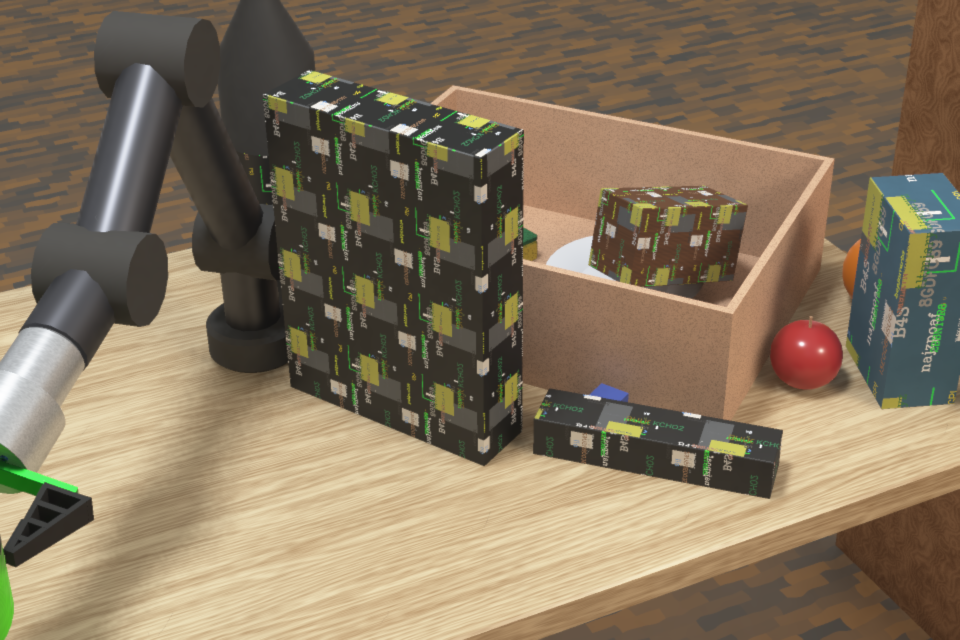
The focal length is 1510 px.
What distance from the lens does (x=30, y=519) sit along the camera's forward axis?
35.03 inches

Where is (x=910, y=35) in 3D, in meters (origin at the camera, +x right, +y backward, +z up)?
(1.128, -3.947, 0.745)

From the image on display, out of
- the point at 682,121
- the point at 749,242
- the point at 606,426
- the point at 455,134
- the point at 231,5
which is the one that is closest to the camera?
the point at 455,134

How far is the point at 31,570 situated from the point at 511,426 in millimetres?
389

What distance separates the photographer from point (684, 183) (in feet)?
4.86

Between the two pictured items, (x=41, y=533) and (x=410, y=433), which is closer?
(x=41, y=533)

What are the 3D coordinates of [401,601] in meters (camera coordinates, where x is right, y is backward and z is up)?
(-0.056, -1.083, -0.202)

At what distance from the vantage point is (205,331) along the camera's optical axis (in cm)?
138.7

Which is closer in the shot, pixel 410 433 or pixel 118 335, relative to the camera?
pixel 410 433

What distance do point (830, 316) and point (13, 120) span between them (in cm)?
263.6

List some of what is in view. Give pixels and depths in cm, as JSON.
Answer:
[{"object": "box", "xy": [658, 442], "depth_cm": 118.0}]

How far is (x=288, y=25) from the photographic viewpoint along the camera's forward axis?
1.31 meters

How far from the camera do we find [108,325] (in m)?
1.00

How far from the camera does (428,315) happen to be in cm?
116.9

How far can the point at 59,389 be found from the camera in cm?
95.2

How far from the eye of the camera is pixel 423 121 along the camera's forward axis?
3.662 feet

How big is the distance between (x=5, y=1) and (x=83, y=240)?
11.488 feet

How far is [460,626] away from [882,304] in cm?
45.9
